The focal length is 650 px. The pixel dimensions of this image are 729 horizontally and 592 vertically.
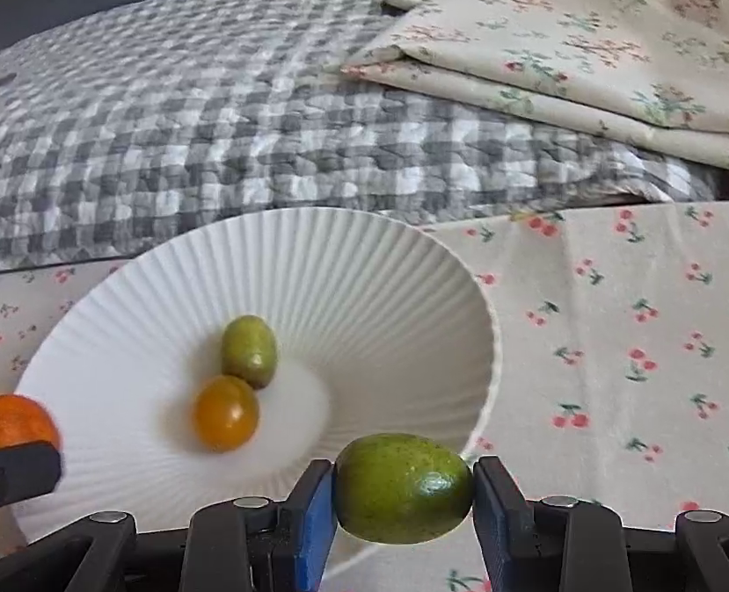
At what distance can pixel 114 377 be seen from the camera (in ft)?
0.97

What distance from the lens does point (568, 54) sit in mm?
382

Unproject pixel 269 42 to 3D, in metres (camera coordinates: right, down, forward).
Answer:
(-0.082, -0.213, 0.521)

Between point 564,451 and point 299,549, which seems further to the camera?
point 564,451

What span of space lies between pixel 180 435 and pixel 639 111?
299mm

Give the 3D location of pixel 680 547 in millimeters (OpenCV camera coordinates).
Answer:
(44, 35, 80)

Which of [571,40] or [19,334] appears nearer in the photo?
[19,334]

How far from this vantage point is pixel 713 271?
0.28 m

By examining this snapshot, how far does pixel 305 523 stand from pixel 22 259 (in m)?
0.40

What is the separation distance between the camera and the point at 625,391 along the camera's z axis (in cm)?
25.7

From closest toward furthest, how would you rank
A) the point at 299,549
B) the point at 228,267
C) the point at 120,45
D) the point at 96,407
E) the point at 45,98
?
1. the point at 299,549
2. the point at 96,407
3. the point at 228,267
4. the point at 45,98
5. the point at 120,45

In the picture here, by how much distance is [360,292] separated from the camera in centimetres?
30.2

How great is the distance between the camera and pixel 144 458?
0.27 metres

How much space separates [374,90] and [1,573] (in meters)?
0.38

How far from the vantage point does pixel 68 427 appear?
268mm

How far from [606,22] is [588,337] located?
0.28 metres

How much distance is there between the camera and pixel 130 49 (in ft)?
1.99

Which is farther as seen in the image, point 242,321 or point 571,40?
point 571,40

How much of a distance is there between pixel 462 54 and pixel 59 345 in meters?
0.28

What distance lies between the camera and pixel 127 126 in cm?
43.3

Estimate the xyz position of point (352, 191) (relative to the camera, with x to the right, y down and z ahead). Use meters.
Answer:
(-0.007, -0.059, 0.367)

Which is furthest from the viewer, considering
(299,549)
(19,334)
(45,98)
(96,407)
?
(45,98)

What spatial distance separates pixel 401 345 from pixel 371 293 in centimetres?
3.6
